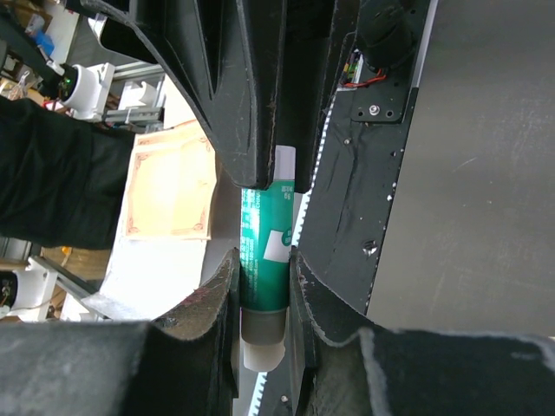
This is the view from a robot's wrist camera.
**Question:** Planning a pinch grasp on the green-and-white glue stick near (266, 210): how wide is it (mm)?
**Answer:** roughly 18 mm

**Question:** How far is it from the green-and-white glue stick near (266, 210) over to the small white cap near (261, 359) (mm)?
**Answer:** Roughly 56 mm.

**Question:** If I'm looking through this camera, how far away is the small white cap near (261, 359) (mm)?
**Answer:** I'd say 126 mm.

**Question:** So how far away from us is the green-and-white glue stick near (266, 210) in this picture (mm)?
**Answer:** Maybe 117 mm.

**Question:** how big is the green-and-white glue stick near (266, 210) lengthwise
Answer in mm.
**Answer:** I'd put the green-and-white glue stick near (266, 210) at 68 mm.

